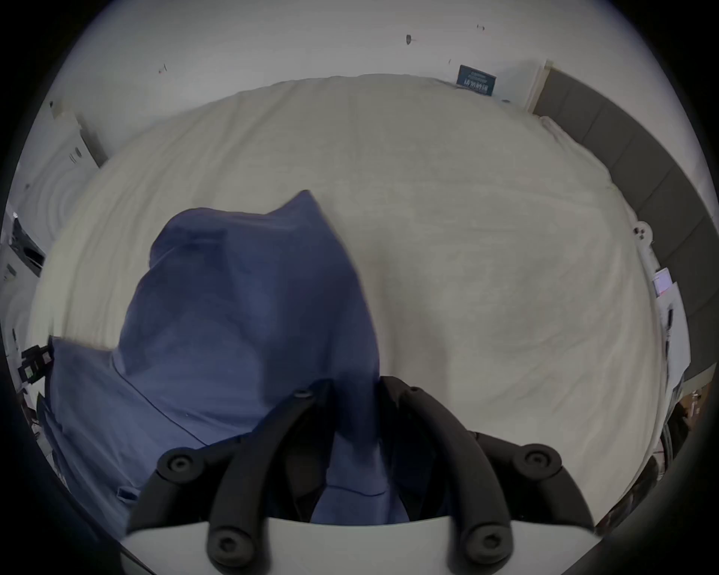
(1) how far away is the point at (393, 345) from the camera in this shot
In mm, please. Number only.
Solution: 112
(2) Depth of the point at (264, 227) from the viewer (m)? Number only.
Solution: 0.13
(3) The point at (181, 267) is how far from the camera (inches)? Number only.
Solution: 5
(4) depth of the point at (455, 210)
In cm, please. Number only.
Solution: 16
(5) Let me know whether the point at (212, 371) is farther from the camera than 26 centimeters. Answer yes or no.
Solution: No
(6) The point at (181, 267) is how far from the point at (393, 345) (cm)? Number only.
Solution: 16
